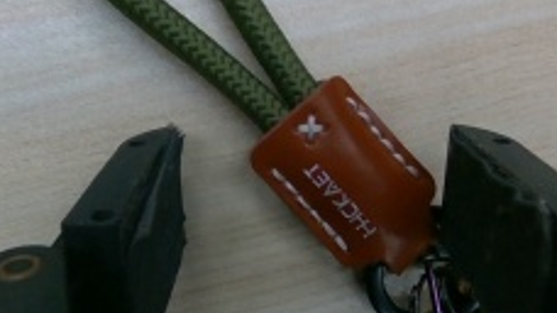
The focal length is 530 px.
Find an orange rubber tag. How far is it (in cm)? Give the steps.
Pixel: (333, 160)
Edge pixels: (290, 115), (419, 256)
Apparent size = sqrt((419 - 290)^2 + (256 - 115)^2) = 191 px
True size ≈ 3.8 cm
Distance = focal length * true size / apparent size = 530 * 3.8 / 191 = 10.5 cm
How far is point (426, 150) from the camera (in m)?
0.11
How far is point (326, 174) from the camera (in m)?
0.10
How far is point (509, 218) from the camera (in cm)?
7.4
